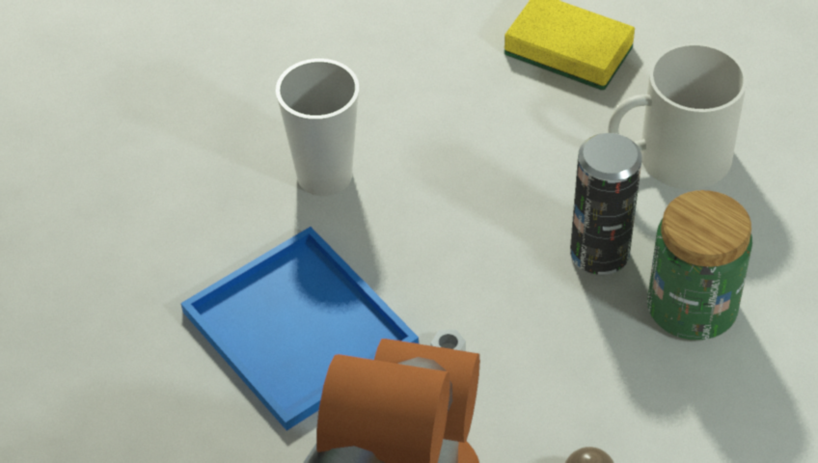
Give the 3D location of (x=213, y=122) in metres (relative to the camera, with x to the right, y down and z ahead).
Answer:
(-0.186, -0.104, 1.667)

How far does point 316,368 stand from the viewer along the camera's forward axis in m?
1.48

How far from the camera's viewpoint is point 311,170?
157.5cm

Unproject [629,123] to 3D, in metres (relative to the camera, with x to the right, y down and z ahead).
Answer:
(0.208, -0.102, 1.656)

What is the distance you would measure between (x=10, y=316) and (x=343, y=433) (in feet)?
1.77

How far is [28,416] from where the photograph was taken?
145.7 cm

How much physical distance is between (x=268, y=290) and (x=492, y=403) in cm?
22.6

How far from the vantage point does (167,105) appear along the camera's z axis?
1.68 metres

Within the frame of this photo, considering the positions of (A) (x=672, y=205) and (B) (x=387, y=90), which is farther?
(B) (x=387, y=90)

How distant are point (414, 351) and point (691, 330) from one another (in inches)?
12.14

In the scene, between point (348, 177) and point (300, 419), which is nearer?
point (300, 419)

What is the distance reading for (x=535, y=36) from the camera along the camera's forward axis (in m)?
1.69

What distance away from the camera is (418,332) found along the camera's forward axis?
150.5cm

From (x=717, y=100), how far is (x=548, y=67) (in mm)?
175

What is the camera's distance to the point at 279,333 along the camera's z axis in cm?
150.3

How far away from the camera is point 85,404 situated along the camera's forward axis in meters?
1.46

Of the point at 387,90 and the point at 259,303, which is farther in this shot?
the point at 387,90
